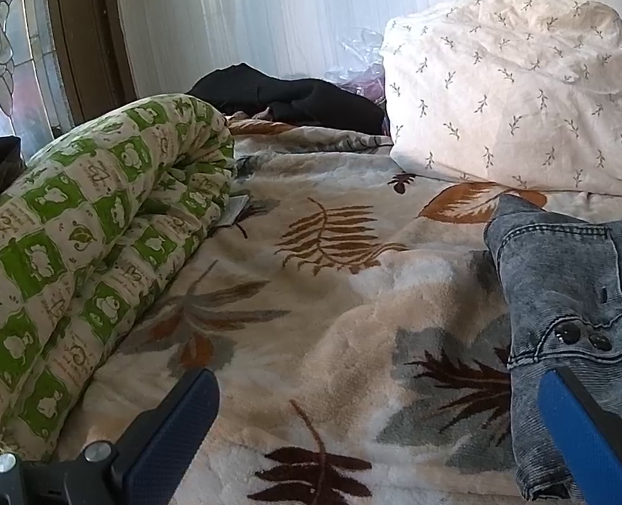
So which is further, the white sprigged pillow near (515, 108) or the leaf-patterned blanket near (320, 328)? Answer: white sprigged pillow
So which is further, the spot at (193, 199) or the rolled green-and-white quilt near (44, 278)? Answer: spot at (193, 199)
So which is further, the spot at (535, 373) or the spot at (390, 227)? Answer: spot at (390, 227)
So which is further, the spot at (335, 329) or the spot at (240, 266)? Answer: spot at (240, 266)
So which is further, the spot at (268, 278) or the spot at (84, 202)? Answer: spot at (268, 278)
